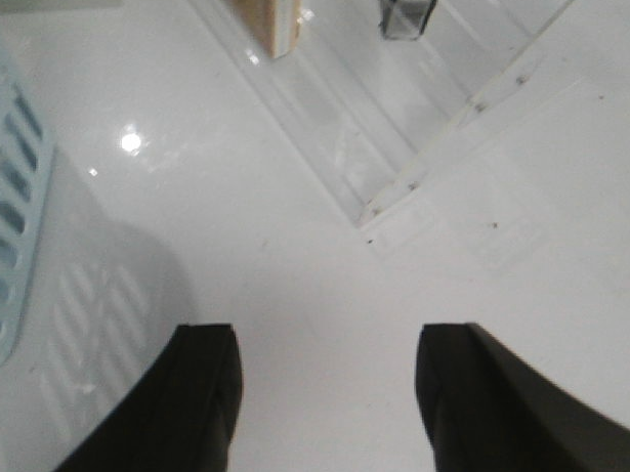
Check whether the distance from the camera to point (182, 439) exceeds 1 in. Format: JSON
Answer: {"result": true}
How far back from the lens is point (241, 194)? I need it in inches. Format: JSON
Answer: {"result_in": 13.5}
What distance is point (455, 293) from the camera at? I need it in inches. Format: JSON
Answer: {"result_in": 13.0}
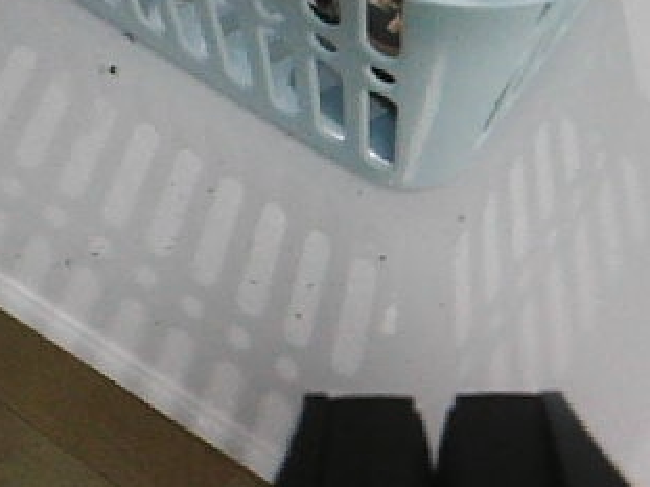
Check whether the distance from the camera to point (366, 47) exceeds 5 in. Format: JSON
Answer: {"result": true}
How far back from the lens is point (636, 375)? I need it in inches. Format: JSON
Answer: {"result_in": 13.9}
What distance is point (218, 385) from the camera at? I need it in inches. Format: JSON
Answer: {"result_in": 13.8}
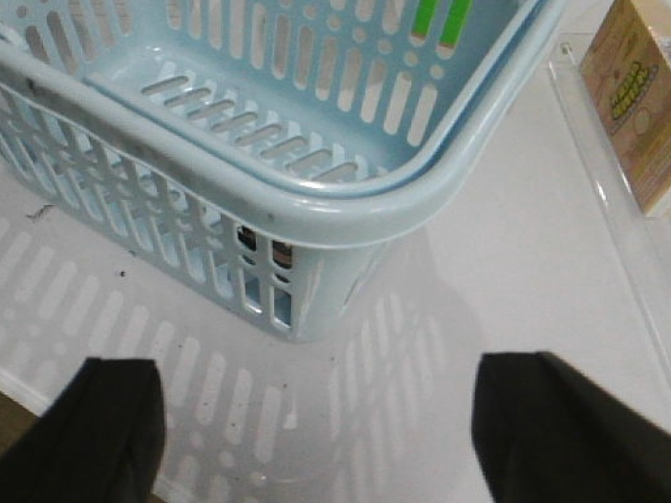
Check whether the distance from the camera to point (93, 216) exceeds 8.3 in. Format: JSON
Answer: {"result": true}
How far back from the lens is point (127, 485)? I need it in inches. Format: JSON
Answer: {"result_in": 3.5}
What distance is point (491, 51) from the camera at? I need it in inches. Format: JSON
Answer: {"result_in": 10.8}
